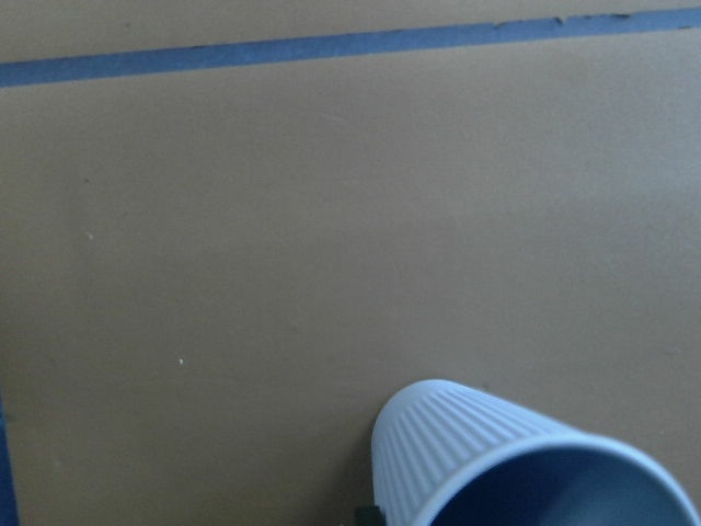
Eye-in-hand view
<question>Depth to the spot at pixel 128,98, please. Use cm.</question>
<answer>21.4 centimetres.</answer>
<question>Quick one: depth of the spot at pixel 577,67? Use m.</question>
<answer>0.239 metres.</answer>
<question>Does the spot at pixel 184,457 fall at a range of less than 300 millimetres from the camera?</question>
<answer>Yes.</answer>
